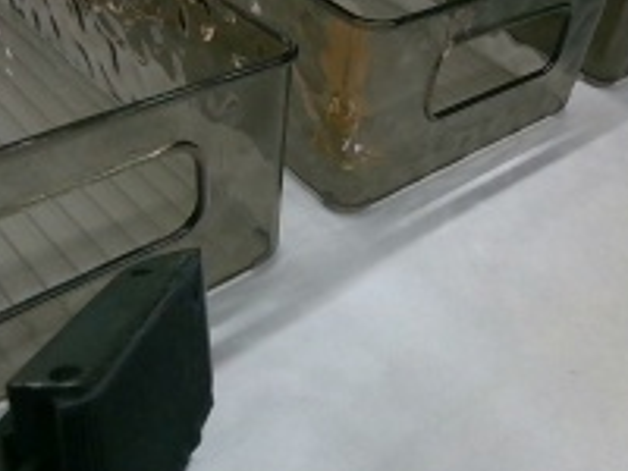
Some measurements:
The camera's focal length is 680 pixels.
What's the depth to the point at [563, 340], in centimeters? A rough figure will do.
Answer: 21
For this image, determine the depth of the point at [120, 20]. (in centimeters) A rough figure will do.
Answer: 26
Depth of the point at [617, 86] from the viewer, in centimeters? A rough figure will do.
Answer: 35
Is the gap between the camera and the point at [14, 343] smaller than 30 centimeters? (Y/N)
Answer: Y.
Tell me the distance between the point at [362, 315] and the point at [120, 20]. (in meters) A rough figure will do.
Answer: 0.14
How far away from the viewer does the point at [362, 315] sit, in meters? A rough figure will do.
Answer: 0.22
